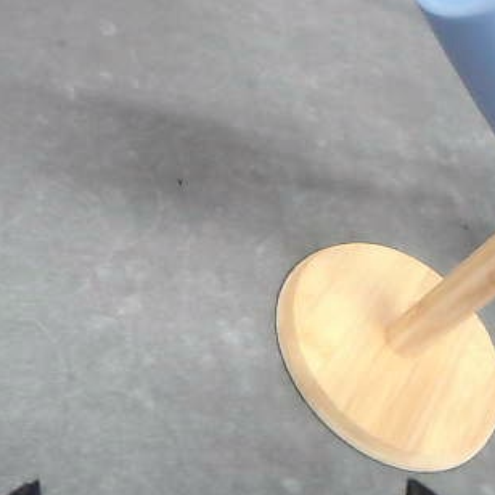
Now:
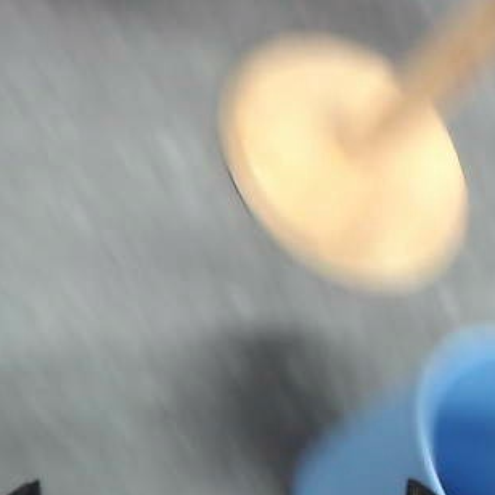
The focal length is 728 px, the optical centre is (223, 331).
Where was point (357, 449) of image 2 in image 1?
out of view
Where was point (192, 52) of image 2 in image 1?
[252, 250]
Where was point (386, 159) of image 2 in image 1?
[429, 355]
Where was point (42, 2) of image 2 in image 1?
[125, 204]
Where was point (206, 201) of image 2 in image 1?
[260, 386]
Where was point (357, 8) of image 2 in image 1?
[401, 216]
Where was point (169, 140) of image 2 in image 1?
[229, 328]
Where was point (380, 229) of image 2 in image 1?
[424, 421]
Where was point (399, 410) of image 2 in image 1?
out of view
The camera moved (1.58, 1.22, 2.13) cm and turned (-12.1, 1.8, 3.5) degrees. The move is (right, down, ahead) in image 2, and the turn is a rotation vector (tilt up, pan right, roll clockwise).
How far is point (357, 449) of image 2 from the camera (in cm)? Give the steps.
In image 1: out of view, so can't triangulate
Estimated depth: about 27.4 cm
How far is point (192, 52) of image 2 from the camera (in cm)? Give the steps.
In image 1: (252, 250)
Lens distortion: small
Without the rotation = (252, 250) rotated by (12.1, -1.8, -3.5) degrees = (220, 87)
Parallax in y = 87 - 52 = 35 px
Pixels from centre = 87 - 331 = -244 px
Depth = (focal length * move down - pixels from centre * move ahead) / parallax = (728 * 1.22 - (-244) * 2.13) / 35 = (888.16 - (-519.72)) / 35 = 1407.88 / 35 = 40.2 cm
